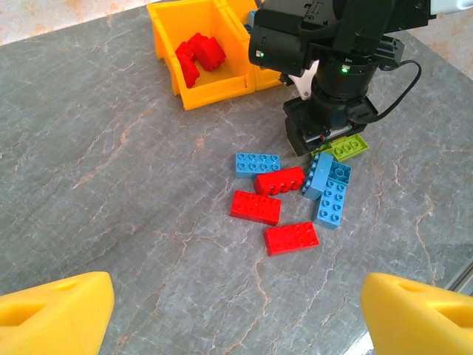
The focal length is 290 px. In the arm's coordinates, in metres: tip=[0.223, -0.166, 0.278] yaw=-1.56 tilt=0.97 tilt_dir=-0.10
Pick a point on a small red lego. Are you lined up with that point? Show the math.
Small red lego: pixel (284, 180)
Where the gripper would land, going straight down: (203, 324)
Error right in the image ≈ 0.100 m
Error up in the image ≈ 0.172 m
Image right, in the arm's axes = (cos(yaw), sin(yaw)) = (cos(-1.56), sin(-1.56)) = (0.011, -1.000)
Image up, in the arm's axes = (-sin(yaw), cos(yaw)) = (1.000, 0.011)
Move = error right × image right + error up × image up = 0.100 × (0.011, -1.000) + 0.172 × (1.000, 0.011) = (0.173, -0.098) m
Target = tip + move = (0.223, -0.166) + (0.173, -0.098) = (0.396, -0.264) m
Distance to move = √(0.173² + (-0.098)²) = 0.199 m
Lined up (within 0.02 m)? 0.199 ≥ 0.02, so no
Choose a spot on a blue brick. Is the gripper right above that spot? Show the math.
Blue brick: pixel (250, 164)
Where the gripper would land, going straight down: (203, 324)
Error right in the image ≈ 0.054 m
Error up in the image ≈ 0.200 m
Image right, in the arm's axes = (cos(yaw), sin(yaw)) = (cos(-1.56), sin(-1.56)) = (0.011, -1.000)
Image up, in the arm's axes = (-sin(yaw), cos(yaw)) = (1.000, 0.011)
Move = error right × image right + error up × image up = 0.054 × (0.011, -1.000) + 0.200 × (1.000, 0.011) = (0.201, -0.052) m
Target = tip + move = (0.223, -0.166) + (0.201, -0.052) = (0.424, -0.218) m
Distance to move = √(0.201² + (-0.052)²) = 0.208 m
Lined up (within 0.02 m)? 0.208 ≥ 0.02, so no
